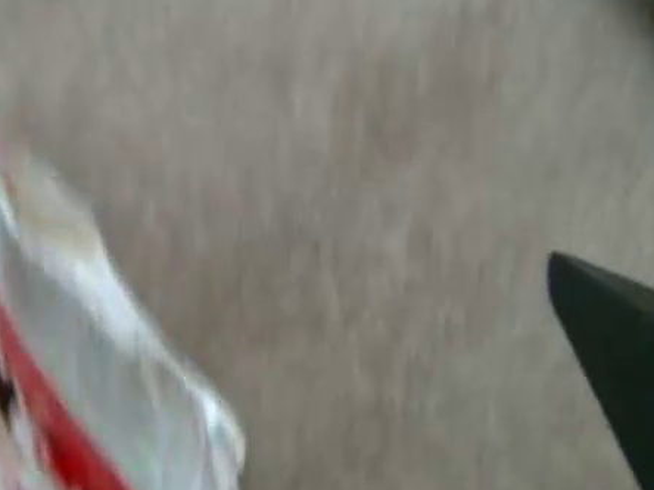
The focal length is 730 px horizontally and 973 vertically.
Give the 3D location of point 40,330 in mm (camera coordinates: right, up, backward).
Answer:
(-57, -13, -137)

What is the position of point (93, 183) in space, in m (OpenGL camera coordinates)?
(-0.070, 0.014, -0.210)

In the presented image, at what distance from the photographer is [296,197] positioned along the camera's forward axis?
8.66 inches

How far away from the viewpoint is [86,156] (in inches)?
8.39

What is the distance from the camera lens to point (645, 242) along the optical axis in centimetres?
23.3

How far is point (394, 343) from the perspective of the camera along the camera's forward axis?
0.206 meters

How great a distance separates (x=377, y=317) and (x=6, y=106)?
12.4 centimetres

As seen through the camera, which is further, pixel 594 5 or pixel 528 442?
pixel 594 5

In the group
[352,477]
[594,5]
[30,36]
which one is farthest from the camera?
[594,5]

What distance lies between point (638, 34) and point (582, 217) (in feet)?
0.218

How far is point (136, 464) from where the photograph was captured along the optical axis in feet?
0.439

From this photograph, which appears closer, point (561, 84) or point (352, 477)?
point (352, 477)

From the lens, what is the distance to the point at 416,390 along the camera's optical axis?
20.1cm

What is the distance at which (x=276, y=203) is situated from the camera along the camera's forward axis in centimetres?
21.8

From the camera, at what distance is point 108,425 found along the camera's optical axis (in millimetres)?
135

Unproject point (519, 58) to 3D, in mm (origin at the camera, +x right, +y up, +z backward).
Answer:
(63, 47, -256)

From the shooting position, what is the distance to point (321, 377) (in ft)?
0.651

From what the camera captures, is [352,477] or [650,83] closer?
[352,477]

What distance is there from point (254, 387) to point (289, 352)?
0.50 inches

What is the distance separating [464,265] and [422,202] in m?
0.019

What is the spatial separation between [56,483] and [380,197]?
0.119 metres

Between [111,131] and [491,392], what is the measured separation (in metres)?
0.124

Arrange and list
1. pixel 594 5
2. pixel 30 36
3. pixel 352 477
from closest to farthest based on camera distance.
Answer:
pixel 352 477, pixel 30 36, pixel 594 5
